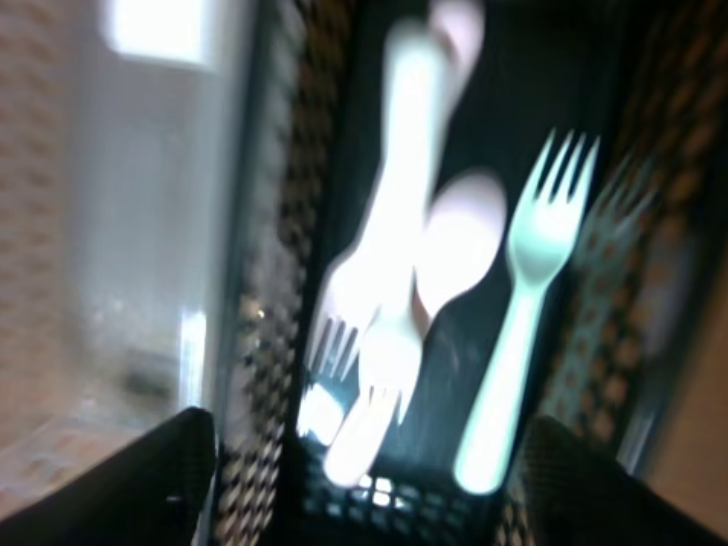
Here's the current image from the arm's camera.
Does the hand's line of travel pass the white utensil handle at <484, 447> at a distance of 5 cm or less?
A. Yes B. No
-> B
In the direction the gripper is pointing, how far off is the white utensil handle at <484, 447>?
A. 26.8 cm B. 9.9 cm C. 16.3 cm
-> B
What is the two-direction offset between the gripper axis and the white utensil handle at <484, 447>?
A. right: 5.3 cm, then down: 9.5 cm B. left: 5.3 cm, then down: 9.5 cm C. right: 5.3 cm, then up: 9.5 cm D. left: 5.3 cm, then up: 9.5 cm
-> A
